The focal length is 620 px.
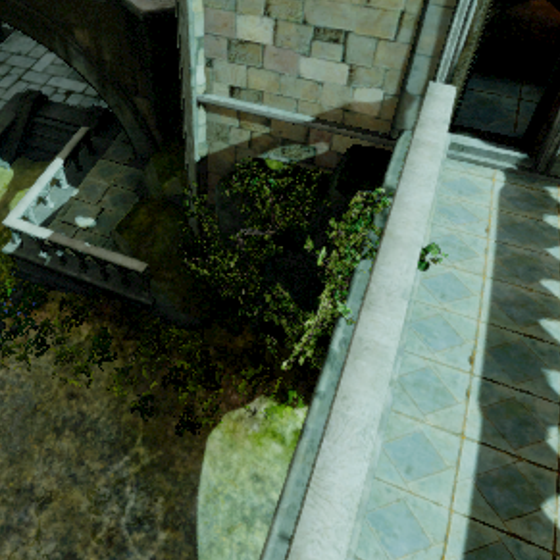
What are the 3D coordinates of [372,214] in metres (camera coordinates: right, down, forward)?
(1.10, -0.87, 8.07)

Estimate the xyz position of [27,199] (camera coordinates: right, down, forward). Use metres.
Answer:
(-6.02, -1.92, 13.79)

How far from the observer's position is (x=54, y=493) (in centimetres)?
1229

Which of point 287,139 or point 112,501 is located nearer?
point 287,139

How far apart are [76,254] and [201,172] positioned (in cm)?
376

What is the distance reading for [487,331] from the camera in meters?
7.65

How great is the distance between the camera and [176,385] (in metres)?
13.2

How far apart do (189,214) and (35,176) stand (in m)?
6.93

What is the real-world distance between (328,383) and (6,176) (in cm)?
1362

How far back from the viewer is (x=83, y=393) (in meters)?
13.3

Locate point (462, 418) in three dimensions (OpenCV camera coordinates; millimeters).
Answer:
(1757, 1326, 6975)

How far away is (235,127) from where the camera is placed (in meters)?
10.9

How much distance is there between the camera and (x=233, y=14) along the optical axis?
357 inches

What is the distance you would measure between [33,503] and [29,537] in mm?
603

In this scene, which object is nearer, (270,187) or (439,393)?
(439,393)

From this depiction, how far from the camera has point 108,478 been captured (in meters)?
12.5

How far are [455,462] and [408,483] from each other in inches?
20.4

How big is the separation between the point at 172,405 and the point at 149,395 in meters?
0.52

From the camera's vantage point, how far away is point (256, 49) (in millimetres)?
9453

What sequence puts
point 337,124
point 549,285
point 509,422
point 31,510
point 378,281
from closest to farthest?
1. point 378,281
2. point 509,422
3. point 549,285
4. point 337,124
5. point 31,510

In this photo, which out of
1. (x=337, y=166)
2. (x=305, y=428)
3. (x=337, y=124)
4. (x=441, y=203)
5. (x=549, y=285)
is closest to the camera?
(x=305, y=428)

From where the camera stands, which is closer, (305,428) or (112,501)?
(305,428)

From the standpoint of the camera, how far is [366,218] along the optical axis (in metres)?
8.07
